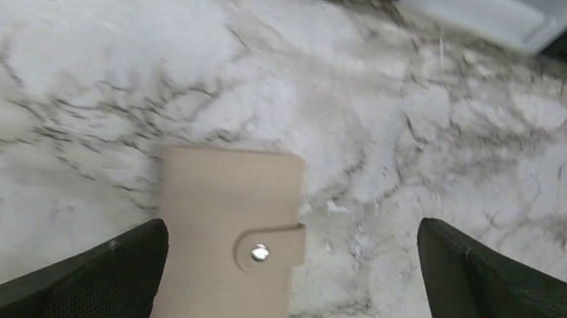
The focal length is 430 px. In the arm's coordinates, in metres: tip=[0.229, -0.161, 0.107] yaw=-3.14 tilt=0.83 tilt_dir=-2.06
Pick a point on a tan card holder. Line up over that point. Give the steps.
Tan card holder: pixel (231, 189)
Where the gripper would land: (218, 183)
Gap right in the image: about 0.007 m
Gap up in the image: about -0.004 m
Image right, in the arm's axes = (cos(yaw), sin(yaw)) = (cos(-3.14), sin(-3.14)) = (-1.000, -0.002)
Image up, in the arm's axes = (-sin(yaw), cos(yaw)) = (0.002, -1.000)
Move = gap right * image right + gap up * image up = 0.007 * (-1.000, -0.002) + (-0.004) * (0.002, -1.000) = (-0.007, 0.004) m
New position = tip + move = (0.229, -0.161) + (-0.007, 0.004) = (0.222, -0.157) m
Distance to move = sqrt((-0.007)^2 + 0.004^2) = 0.008 m
Already lined up (within 0.02 m)? 0.008 < 0.02, so yes
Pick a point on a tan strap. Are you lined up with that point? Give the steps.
Tan strap: pixel (282, 240)
Where the gripper would land: (218, 183)
Gap right in the image: about 0.032 m
Gap up in the image: about -0.034 m
Image right, in the arm's axes = (cos(yaw), sin(yaw)) = (cos(-3.14), sin(-3.14)) = (-1.000, -0.002)
Image up, in the arm's axes = (-sin(yaw), cos(yaw)) = (0.002, -1.000)
Move = gap right * image right + gap up * image up = 0.032 * (-1.000, -0.002) + (-0.034) * (0.002, -1.000) = (-0.032, 0.034) m
New position = tip + move = (0.229, -0.161) + (-0.032, 0.034) = (0.197, -0.127) m
Distance to move = sqrt((-0.032)^2 + 0.034^2) = 0.047 m
Lined up (within 0.02 m)? 0.047 >= 0.02, so no
